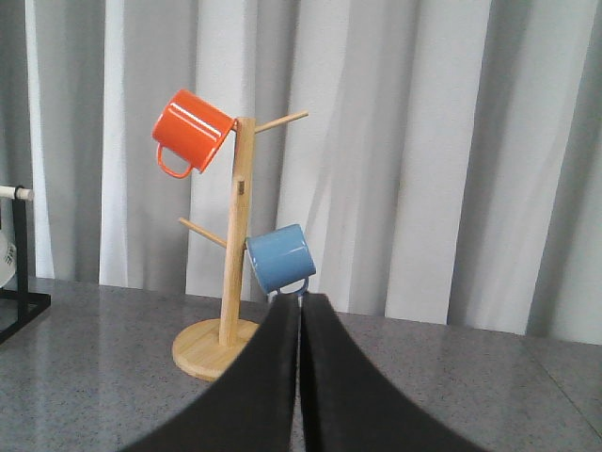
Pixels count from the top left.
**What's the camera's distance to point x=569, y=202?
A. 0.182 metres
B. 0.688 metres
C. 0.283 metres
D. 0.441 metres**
B

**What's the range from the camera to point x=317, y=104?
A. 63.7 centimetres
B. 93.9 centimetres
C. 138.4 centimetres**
A

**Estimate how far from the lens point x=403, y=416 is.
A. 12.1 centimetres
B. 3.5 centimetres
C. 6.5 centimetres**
C

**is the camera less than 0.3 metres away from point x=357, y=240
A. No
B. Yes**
A

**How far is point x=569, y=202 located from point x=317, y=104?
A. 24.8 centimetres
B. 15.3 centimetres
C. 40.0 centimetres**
C

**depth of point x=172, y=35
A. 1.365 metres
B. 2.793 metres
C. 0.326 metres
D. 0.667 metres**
D

